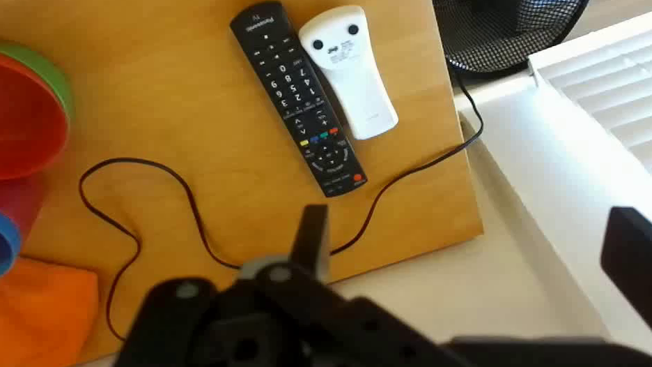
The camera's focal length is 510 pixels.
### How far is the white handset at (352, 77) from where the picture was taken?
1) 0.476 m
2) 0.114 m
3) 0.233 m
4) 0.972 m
1) 0.476 m

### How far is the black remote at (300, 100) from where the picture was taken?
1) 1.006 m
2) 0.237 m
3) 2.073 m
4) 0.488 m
4) 0.488 m

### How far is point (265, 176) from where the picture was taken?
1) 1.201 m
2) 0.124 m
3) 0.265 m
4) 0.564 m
4) 0.564 m

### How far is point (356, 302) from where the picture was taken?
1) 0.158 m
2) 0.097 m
2) 0.097 m

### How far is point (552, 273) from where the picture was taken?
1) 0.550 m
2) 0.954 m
1) 0.550 m

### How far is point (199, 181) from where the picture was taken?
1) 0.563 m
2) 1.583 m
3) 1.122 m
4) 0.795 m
1) 0.563 m

